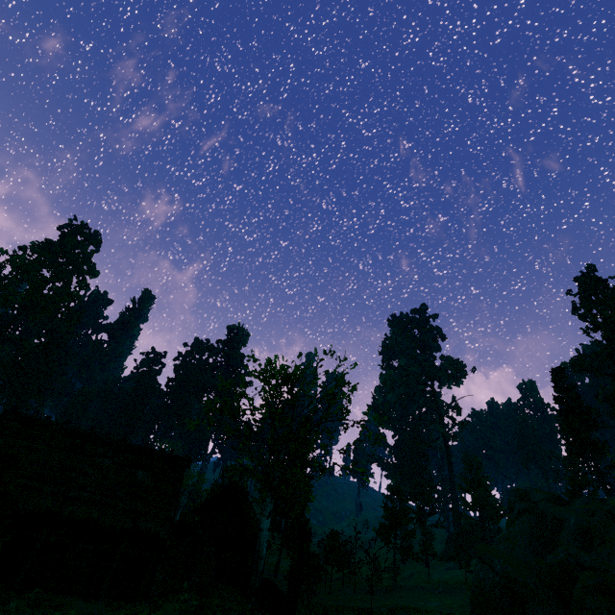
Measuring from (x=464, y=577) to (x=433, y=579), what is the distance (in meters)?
5.20

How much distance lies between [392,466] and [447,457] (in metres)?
12.6

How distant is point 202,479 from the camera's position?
2486 inches

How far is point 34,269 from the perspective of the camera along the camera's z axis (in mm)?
64188

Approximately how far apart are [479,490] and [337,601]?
114ft

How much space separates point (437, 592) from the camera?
36.1 metres

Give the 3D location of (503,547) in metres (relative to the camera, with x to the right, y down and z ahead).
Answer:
(21.13, 25.90, 33.22)

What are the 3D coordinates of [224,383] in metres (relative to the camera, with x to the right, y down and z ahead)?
(-5.74, 5.27, 21.22)

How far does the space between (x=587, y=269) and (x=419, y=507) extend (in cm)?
5813

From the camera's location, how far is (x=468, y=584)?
37000 mm

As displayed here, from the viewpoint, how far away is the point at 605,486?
35938 millimetres

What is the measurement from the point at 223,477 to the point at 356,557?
115ft

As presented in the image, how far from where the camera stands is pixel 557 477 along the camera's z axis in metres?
70.4

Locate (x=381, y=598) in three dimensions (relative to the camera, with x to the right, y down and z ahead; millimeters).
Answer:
(8681, 34327, 36312)

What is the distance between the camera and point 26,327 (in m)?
76.6

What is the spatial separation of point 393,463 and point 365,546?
749 inches

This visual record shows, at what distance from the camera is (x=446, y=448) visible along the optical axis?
232ft

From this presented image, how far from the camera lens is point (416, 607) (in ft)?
90.1
